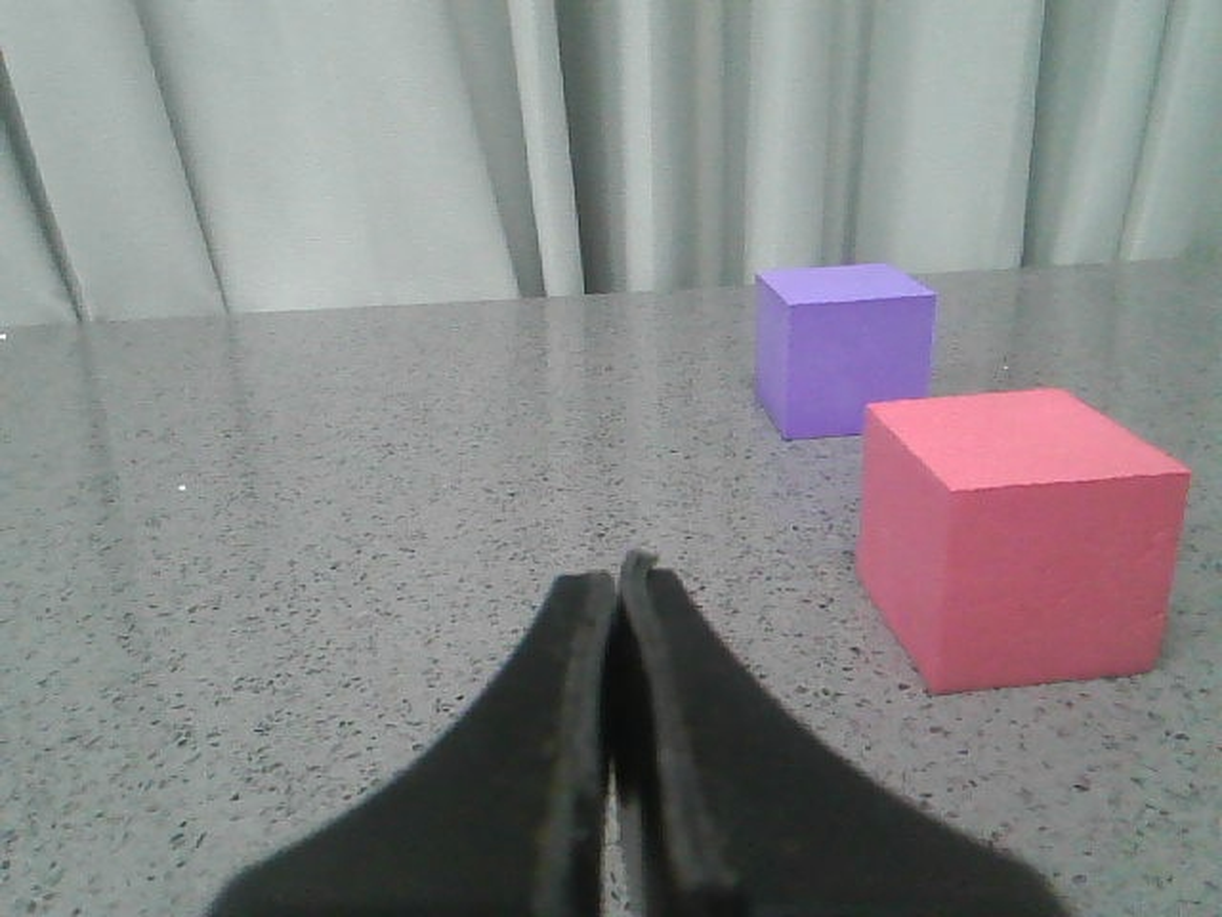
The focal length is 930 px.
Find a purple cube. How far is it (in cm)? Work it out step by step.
Location: (841, 348)
Opposite edges: (757, 351), (932, 351)
Size in the image = 932 - 757 = 175 px
True size ≈ 7.6 cm
Distance = focal length · true size / size in the image = 930 · 7.6 / 175 = 40.4 cm
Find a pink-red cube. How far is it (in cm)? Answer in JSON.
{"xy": [1012, 537], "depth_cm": 22.6}
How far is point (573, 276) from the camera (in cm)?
65.1
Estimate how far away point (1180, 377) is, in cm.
44.4
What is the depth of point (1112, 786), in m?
0.210
